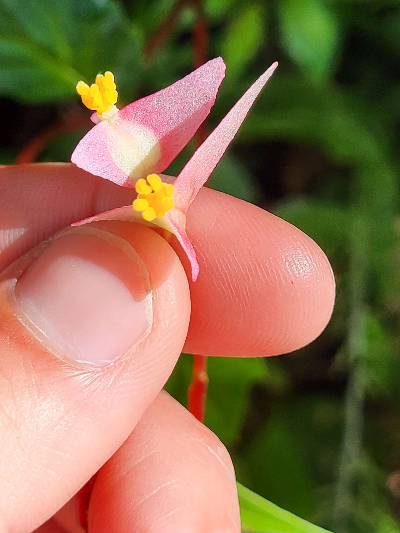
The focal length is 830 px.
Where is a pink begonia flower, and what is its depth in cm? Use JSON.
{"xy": [159, 145], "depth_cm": 8.0}
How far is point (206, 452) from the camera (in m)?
0.101
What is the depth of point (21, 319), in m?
0.082
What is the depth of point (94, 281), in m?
0.082
